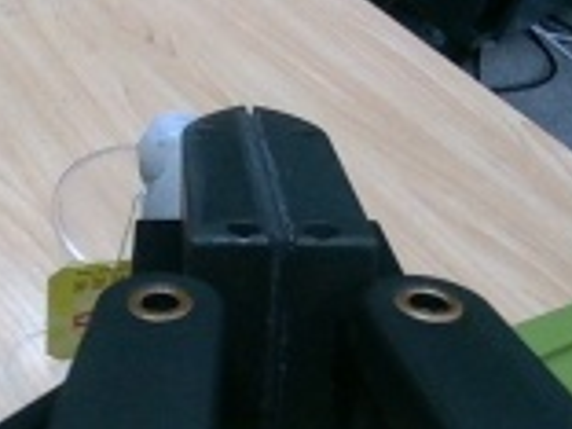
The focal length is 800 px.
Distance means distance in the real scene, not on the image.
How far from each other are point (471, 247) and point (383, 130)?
0.324ft

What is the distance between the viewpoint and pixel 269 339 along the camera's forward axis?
8.4cm

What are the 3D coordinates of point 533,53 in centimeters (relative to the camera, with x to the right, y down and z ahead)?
(58.5, -39.3, 199.6)

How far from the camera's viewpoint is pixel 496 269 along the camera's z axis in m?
0.461

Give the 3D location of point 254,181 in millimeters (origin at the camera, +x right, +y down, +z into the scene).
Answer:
(-4, -4, 94)

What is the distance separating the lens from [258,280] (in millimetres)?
83

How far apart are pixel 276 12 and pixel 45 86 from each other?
209 millimetres

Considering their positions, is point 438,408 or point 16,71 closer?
point 438,408

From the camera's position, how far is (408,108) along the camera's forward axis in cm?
54.9

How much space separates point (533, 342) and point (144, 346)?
18.9 cm

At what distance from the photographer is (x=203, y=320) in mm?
70

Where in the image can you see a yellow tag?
(82, 306)

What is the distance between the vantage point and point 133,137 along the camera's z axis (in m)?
0.441

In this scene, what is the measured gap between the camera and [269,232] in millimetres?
83

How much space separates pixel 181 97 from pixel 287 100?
0.237 feet

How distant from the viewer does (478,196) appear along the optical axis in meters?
0.502

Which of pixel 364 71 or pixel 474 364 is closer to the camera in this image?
pixel 474 364

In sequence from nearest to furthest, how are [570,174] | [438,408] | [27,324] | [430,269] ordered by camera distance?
[438,408]
[27,324]
[430,269]
[570,174]
